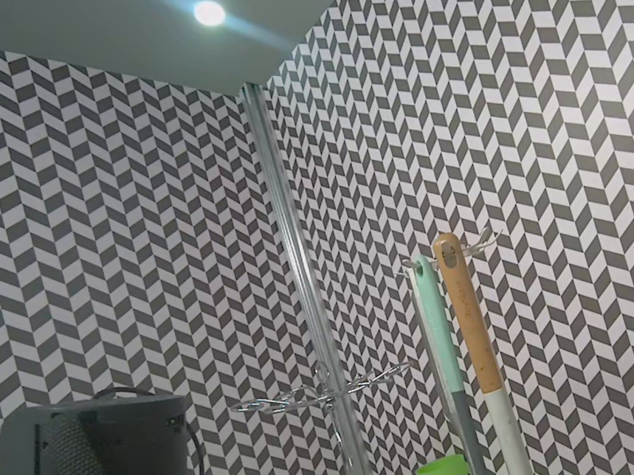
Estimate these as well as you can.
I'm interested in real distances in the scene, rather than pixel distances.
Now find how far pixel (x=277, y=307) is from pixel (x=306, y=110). 0.344 m
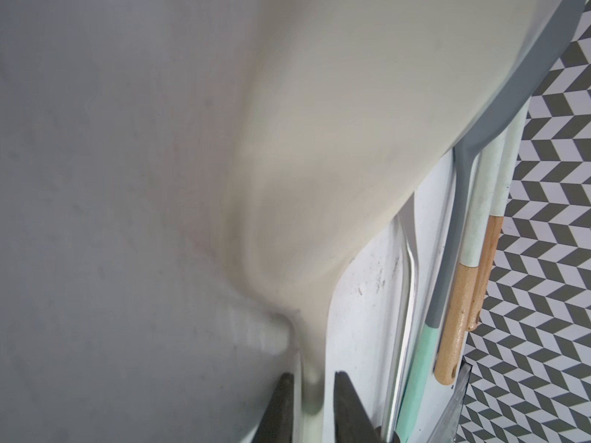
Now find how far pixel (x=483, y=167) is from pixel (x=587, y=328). 0.320 m
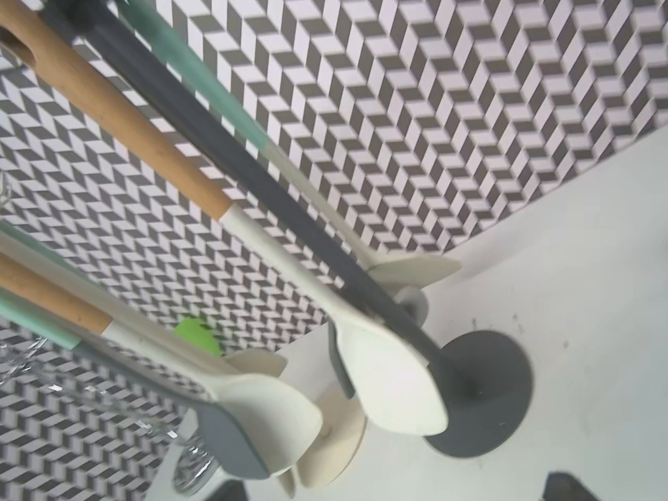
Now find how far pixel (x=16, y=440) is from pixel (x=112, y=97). 0.777 m
